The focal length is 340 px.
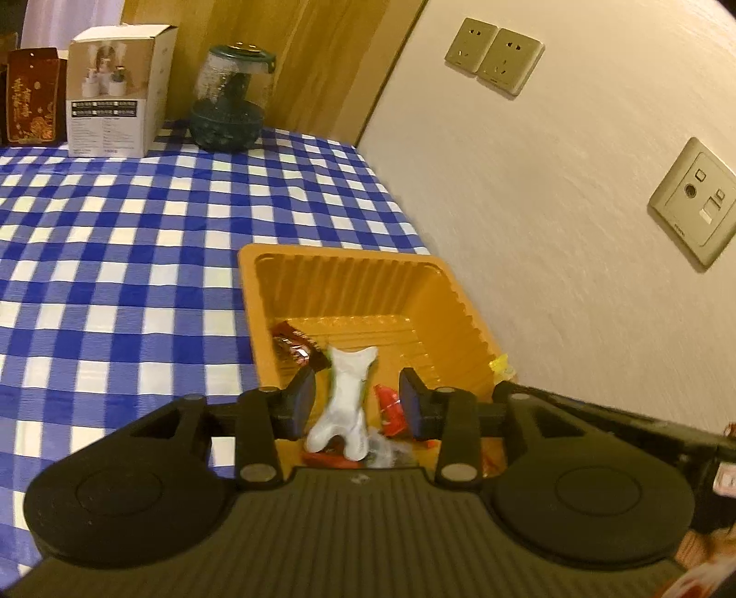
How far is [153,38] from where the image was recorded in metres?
0.272

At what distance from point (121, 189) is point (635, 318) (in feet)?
1.897

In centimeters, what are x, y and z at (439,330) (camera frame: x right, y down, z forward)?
(8.0, 3.8, 33.9)

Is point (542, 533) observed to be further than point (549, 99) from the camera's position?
No

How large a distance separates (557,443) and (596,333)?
285mm

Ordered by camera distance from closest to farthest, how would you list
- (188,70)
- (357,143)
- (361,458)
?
1. (361,458)
2. (188,70)
3. (357,143)

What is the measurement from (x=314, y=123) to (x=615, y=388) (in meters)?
0.641

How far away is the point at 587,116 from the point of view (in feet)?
0.868

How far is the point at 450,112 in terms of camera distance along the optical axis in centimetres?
44.4

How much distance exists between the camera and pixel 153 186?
36.4 cm

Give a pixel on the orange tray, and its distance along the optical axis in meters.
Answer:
(340, 272), 0.308 meters

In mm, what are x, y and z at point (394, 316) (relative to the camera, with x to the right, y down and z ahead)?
(37, 25, 366)

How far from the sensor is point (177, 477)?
0.053 meters

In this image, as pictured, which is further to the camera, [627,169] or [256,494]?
[627,169]

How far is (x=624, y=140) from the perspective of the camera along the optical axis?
23.3 cm

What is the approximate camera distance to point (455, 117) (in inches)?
17.17

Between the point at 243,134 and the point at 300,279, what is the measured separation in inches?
12.17

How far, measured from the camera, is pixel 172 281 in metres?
0.287

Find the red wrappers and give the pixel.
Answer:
(390, 405)
